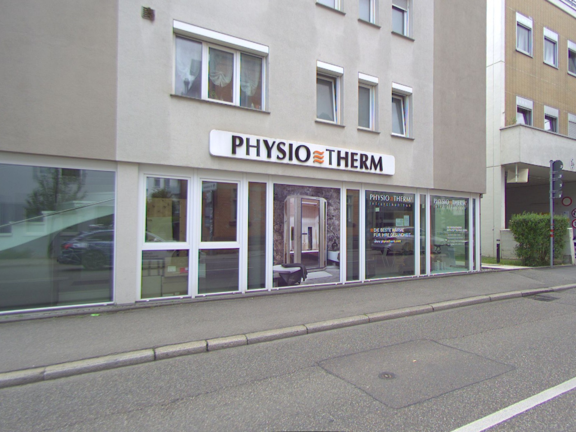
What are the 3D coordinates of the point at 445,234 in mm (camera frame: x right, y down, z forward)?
(4979, 560, 10885)

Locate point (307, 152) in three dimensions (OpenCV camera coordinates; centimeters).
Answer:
(47, -143, 823)

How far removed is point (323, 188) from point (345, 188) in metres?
0.68

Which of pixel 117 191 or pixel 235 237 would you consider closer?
pixel 117 191

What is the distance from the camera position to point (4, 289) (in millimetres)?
7661

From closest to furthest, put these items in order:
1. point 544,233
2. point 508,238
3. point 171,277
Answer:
1. point 171,277
2. point 544,233
3. point 508,238

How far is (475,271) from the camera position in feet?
33.8

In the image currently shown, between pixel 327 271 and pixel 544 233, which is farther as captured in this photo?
pixel 544 233

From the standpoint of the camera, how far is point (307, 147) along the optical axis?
8299 mm

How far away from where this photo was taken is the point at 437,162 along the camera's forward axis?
10464 mm

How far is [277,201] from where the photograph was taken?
8235mm

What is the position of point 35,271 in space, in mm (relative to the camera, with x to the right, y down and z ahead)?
(-5082, 1086, 7532)

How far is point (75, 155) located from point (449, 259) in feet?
34.0

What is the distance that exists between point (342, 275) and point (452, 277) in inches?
123

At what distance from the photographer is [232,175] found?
7.79 m

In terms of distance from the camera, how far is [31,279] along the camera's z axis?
25.0 ft

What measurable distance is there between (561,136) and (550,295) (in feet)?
41.5

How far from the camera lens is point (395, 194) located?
9.88 meters

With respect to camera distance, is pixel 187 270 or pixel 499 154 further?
pixel 499 154

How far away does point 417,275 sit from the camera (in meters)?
9.34

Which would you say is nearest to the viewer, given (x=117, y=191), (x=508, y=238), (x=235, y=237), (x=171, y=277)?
(x=117, y=191)

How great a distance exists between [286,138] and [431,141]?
494cm

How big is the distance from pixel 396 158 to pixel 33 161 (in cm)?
810
